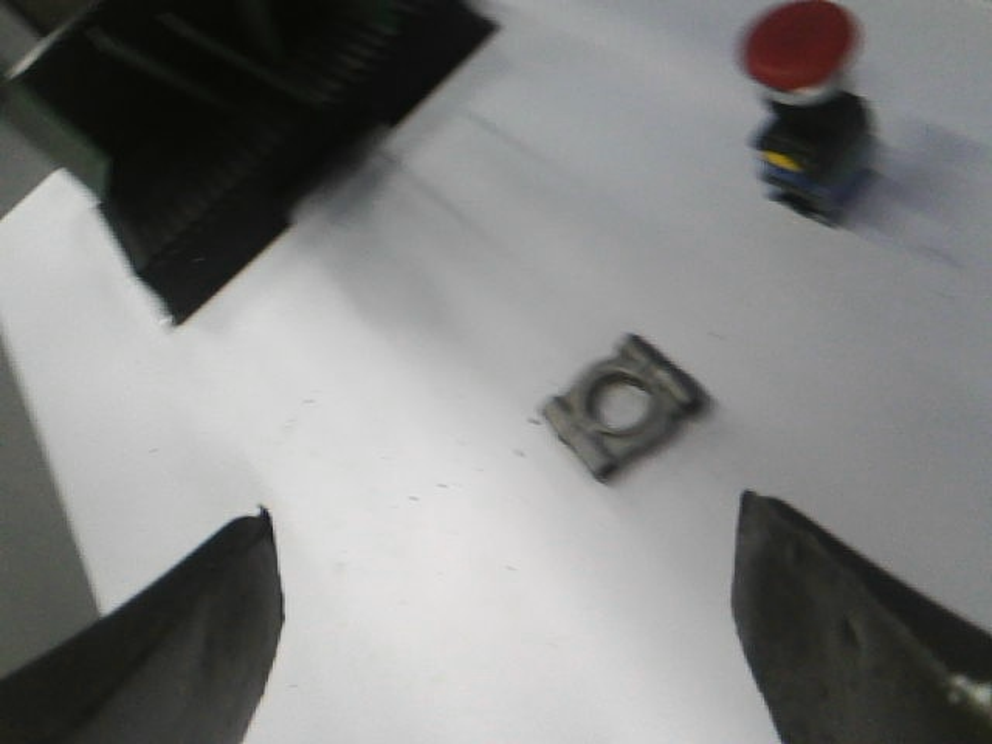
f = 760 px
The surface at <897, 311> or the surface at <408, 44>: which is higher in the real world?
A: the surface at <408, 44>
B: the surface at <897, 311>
A
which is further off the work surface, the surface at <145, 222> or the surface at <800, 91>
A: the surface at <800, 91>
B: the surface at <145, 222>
A
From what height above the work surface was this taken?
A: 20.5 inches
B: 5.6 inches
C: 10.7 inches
C
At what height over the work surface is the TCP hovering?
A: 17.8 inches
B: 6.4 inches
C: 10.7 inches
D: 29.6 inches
B
